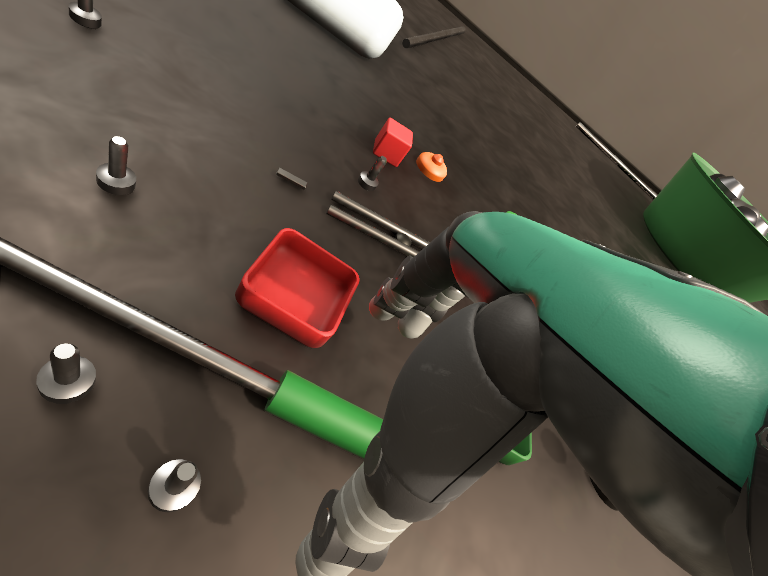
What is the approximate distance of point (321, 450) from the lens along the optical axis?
23.7 centimetres

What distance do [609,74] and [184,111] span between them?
1.267 m

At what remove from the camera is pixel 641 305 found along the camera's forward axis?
2.92 inches

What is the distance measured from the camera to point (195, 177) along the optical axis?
0.298 m

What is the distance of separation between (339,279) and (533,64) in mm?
1206

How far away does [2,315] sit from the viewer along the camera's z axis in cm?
19.0

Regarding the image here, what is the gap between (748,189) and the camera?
1.248 meters

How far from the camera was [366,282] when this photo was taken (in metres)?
0.336

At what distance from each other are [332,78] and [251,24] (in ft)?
0.363

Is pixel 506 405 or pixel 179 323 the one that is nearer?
pixel 506 405

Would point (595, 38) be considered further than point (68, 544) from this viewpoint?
Yes

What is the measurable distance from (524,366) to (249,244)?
0.814 ft

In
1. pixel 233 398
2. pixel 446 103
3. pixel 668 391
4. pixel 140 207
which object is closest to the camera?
pixel 668 391

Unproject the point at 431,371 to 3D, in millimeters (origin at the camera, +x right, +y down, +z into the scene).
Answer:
(13, 22, 102)

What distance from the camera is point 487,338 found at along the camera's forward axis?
0.095 metres

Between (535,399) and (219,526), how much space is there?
0.585ft

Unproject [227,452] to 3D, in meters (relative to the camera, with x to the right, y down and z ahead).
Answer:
(-0.085, 0.089, 0.209)

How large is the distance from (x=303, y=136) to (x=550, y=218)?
442mm

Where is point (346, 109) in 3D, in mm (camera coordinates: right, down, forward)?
(-47, -222, 481)

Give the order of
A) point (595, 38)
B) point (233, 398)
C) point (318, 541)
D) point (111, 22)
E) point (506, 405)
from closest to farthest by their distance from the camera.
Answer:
point (506, 405) < point (318, 541) < point (233, 398) < point (111, 22) < point (595, 38)

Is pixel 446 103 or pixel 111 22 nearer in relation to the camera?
pixel 111 22

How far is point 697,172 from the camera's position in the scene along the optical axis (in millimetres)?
847

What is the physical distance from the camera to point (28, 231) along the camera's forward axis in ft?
0.708
